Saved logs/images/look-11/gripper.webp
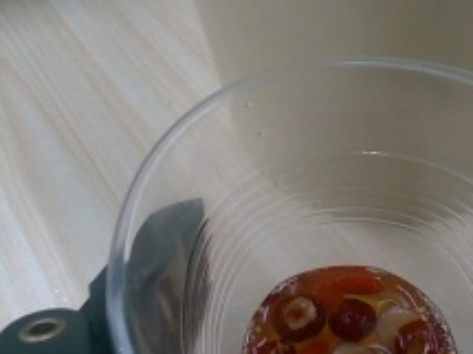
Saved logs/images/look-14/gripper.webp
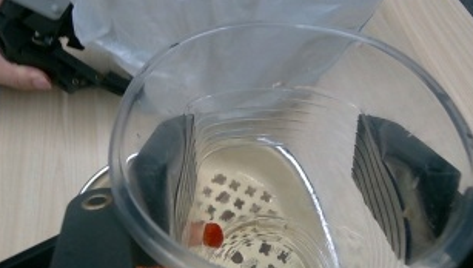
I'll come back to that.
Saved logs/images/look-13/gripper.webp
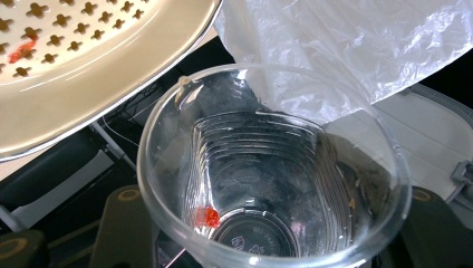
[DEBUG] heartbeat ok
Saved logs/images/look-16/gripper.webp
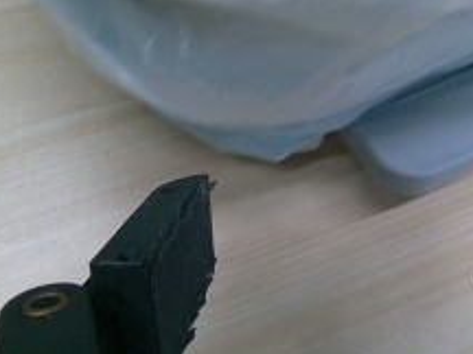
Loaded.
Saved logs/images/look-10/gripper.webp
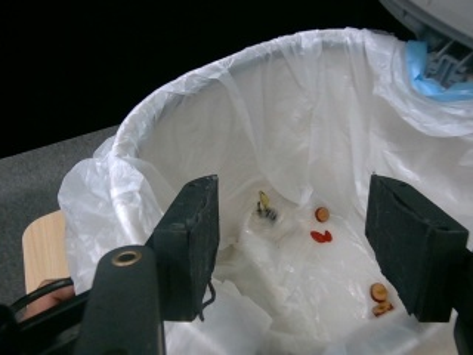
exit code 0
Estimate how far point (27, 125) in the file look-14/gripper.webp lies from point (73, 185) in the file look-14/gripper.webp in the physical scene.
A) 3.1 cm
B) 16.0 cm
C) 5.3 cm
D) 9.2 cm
D
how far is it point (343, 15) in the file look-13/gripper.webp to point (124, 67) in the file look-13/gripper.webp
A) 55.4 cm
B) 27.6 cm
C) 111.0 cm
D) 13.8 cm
D
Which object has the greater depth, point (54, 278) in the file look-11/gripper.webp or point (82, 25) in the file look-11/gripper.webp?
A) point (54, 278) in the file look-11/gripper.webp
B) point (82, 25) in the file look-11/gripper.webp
B
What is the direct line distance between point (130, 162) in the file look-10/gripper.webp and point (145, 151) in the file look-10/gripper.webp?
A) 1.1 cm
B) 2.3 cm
B
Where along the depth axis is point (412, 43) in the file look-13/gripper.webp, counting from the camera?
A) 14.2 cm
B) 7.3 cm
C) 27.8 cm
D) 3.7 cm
A
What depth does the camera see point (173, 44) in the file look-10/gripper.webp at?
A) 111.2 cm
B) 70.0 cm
A
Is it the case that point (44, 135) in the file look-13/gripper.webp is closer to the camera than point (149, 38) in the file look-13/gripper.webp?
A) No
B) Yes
B
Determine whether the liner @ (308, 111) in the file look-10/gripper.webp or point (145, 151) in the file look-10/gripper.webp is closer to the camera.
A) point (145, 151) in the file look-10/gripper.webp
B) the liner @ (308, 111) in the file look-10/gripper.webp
A
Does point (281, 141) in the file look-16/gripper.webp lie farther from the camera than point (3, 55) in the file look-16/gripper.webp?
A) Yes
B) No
B
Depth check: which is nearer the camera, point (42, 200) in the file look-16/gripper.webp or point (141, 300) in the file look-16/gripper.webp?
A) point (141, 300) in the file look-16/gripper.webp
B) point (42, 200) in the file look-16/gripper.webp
A
